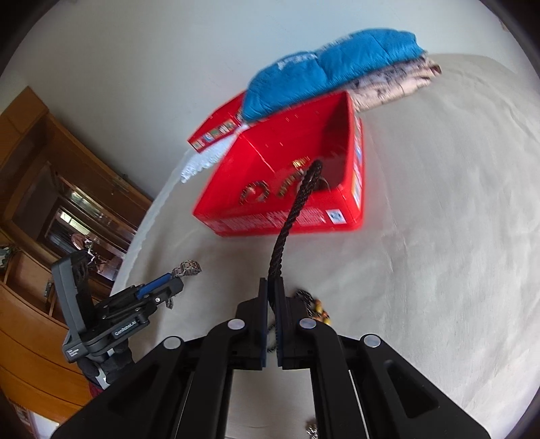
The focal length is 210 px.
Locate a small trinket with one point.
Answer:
(312, 429)

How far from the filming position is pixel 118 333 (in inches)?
5.52

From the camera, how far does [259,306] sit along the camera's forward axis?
0.091 meters

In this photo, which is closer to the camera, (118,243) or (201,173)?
(201,173)

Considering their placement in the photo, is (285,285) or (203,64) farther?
(203,64)

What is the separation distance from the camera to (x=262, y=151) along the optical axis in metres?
0.446

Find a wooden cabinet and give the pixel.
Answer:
(41, 189)

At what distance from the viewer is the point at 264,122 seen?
0.379 m

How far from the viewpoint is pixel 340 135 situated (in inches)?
12.59

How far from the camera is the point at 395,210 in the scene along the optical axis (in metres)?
0.196

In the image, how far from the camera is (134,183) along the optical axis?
1.484m

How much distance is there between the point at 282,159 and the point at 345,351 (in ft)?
1.198

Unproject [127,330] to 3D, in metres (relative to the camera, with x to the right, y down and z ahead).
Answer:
(-0.136, 0.096, 0.147)

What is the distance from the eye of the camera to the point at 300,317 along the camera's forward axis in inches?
3.36

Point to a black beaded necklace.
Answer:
[297,209]

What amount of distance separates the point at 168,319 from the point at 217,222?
20.3cm

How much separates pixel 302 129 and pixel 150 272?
1.624 feet

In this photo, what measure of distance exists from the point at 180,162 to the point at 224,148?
1.630ft

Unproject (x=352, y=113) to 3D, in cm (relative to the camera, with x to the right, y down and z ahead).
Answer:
(11.4, -15.9, 23.6)
